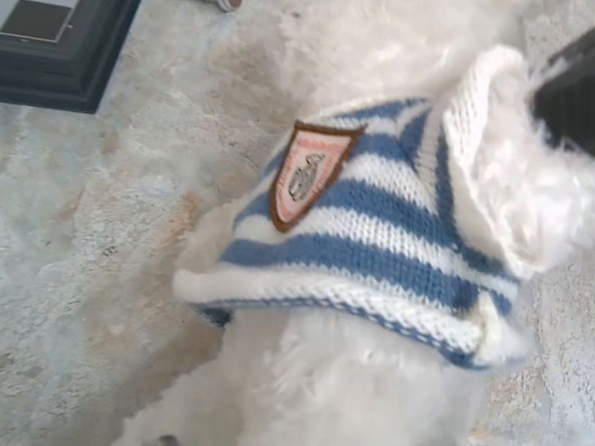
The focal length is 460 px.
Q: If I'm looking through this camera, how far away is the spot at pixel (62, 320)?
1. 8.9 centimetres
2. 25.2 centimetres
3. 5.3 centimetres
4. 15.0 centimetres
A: 2.
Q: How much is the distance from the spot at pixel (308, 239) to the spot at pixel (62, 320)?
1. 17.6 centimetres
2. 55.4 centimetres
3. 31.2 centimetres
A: 1.
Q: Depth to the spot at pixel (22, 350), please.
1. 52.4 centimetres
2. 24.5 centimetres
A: 2.
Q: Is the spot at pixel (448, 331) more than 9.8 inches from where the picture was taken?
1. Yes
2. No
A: 2.
